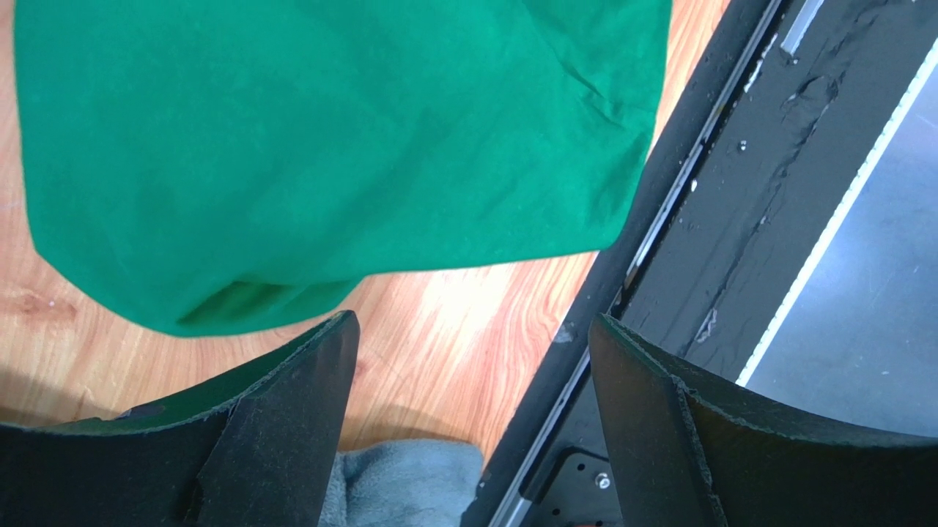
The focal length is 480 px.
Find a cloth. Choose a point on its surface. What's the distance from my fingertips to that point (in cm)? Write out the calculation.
Where the fingertips would meet: at (473, 329), depth: about 14.9 cm
Cloth: at (431, 178), depth: about 27.5 cm
Ahead = object depth - fingertip depth = 27.5 - 14.9 = 12.6 cm
Right of the fingertips: about -2.5 cm
Down from the fingertips: about -7.1 cm
Distance = sqrt(ahead^2 + right^2 + down^2) = sqrt(12.6^2 + (-2.5)^2 + (-7.1)^2) = 14.7 cm
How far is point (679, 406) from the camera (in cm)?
8.5
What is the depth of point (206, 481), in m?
0.067
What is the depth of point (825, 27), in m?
0.313
